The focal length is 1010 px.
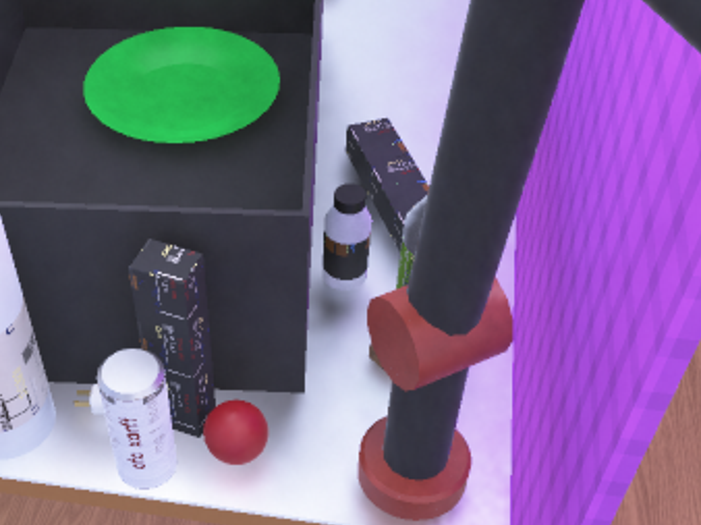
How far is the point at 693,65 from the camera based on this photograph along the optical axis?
65.0cm

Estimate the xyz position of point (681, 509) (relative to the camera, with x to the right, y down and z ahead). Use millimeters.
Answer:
(587, 442, 1826)

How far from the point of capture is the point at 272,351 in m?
0.892

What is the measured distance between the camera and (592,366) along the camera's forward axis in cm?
81.9

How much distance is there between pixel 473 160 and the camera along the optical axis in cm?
58.3

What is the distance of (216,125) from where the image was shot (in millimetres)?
1198

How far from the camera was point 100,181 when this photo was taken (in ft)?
3.704

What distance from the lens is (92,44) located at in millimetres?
1320

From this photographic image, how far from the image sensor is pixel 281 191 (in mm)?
1130

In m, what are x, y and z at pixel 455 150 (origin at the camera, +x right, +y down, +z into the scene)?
(0.058, -0.063, 0.588)

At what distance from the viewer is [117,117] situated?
1.192m

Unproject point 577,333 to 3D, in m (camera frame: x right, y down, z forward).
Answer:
(0.197, 0.063, 0.901)
